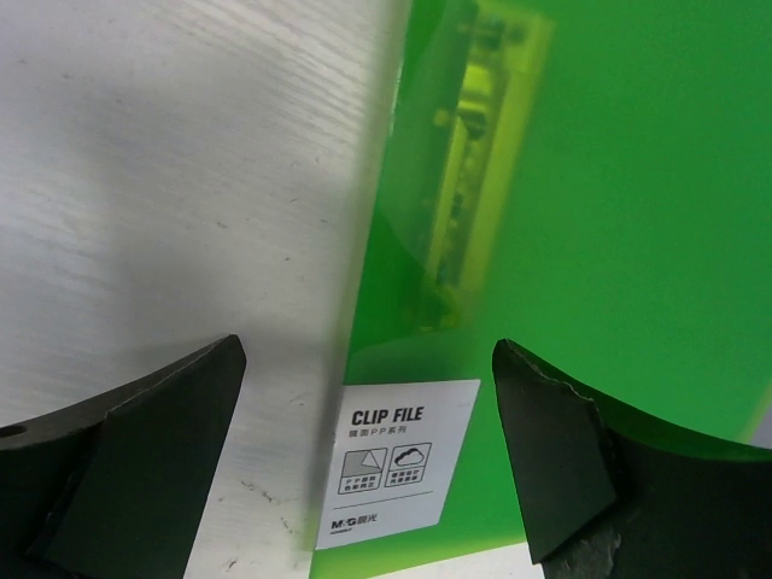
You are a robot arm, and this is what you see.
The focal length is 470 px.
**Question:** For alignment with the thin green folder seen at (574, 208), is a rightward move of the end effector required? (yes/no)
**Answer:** Yes.

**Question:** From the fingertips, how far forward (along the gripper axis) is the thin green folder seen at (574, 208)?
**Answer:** About 4.6 centimeters.

